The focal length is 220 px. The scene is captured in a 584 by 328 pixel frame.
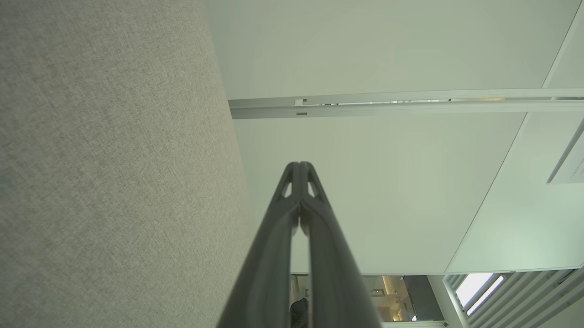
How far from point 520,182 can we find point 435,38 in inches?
23.99

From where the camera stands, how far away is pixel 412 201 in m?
0.821

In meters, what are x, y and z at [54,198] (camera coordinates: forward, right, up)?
(0.121, -0.136, -0.024)

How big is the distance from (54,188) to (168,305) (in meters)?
0.161

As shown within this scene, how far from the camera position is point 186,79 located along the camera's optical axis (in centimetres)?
25.5

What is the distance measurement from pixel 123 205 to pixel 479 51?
2.542ft

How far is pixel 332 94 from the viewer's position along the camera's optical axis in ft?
2.132

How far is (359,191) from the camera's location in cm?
82.3

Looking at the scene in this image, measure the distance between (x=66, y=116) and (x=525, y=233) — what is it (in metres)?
1.378

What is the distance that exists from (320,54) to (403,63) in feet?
0.715

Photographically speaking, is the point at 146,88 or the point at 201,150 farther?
the point at 201,150

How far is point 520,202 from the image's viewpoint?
2.565 feet

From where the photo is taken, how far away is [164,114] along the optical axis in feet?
0.707

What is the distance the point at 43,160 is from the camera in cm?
11.6

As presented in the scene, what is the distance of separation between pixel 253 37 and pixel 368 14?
299 mm

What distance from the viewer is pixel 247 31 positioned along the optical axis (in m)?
0.596

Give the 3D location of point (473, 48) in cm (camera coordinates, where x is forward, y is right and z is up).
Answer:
(54.3, 45.7, 27.3)

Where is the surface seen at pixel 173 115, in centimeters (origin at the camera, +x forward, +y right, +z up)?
(22.8, -12.2, 4.3)

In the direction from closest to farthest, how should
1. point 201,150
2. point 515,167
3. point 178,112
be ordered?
point 178,112
point 201,150
point 515,167

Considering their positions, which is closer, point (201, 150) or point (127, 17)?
point (127, 17)

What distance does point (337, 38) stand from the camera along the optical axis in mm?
576

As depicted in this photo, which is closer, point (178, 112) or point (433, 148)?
point (178, 112)

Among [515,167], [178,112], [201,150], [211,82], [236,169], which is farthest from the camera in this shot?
[515,167]
